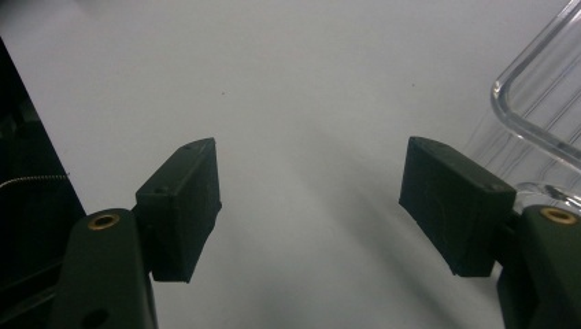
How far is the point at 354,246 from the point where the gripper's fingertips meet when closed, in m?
0.044

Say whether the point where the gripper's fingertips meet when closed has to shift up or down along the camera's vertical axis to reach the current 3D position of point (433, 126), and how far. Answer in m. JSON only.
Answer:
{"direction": "up", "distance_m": 0.025}

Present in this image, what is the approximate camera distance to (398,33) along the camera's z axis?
0.171 meters

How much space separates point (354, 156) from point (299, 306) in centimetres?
7.5

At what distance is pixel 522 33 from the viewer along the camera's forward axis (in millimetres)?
152

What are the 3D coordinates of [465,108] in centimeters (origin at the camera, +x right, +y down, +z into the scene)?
(8.6, -2.7, 14.5)

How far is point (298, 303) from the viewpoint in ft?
0.439

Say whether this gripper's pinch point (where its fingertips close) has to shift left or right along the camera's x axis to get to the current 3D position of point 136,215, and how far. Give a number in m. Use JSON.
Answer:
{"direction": "left", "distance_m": 0.046}

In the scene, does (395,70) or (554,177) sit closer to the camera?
(554,177)

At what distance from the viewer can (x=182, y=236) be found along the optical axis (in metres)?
0.075

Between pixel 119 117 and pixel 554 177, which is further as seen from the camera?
pixel 119 117

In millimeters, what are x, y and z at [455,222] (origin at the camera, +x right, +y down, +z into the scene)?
(44, 15, 78)

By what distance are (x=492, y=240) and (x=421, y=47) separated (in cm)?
12.6

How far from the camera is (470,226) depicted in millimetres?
72

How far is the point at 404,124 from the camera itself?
15.1 cm

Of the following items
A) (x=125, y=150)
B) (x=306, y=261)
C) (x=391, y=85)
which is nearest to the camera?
(x=306, y=261)

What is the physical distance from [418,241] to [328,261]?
0.041 meters

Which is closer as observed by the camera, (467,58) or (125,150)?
(467,58)

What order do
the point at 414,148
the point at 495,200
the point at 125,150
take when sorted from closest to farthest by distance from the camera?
the point at 495,200, the point at 414,148, the point at 125,150

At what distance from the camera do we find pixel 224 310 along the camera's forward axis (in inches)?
5.57

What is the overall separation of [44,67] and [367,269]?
0.300 metres

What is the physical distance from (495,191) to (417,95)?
0.321 feet

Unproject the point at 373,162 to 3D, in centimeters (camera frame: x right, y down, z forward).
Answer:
(4.1, -0.1, 14.8)

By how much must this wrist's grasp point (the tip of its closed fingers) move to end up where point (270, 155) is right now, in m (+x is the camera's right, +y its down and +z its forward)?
(-0.019, -0.011, 0.052)

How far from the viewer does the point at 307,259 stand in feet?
0.458

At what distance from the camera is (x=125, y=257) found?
0.198 feet

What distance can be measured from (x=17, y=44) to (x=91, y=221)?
31.5 cm
